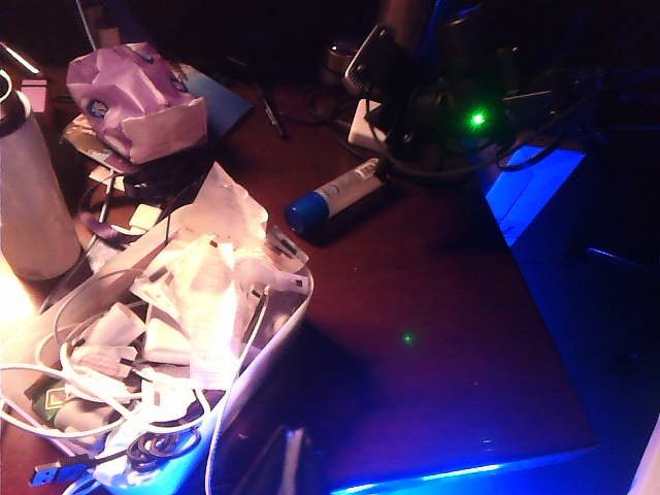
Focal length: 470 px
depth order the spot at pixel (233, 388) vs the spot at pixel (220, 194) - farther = The spot at pixel (220, 194).
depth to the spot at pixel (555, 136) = 0.400 m.
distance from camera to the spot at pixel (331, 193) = 0.551 m.
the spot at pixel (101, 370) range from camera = 0.355 m.
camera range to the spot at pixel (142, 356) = 0.379 m.
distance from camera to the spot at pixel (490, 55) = 0.403 m.
